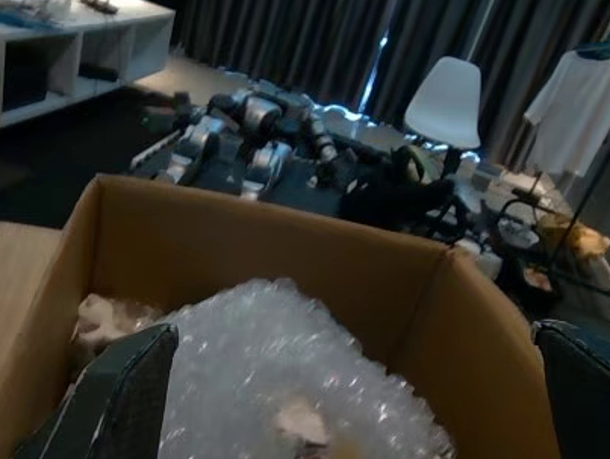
From the lens, point <43, 453> is about 69 millimetres away.
In this photo, of point <123, 388> and point <544, 327>, the one closer to the camera is point <123, 388>.
The segment joining point <159, 329> and point <123, 388> has a length of 21 millimetres.
The distance from the camera to point <159, 329> comes out to 102 millimetres.
The distance of point <144, 423> from point <563, 374> is about 65 millimetres.
The distance from point <43, 453> to point <575, 347> is 75 millimetres.
The camera is separated from point <575, 347> by 93 millimetres.
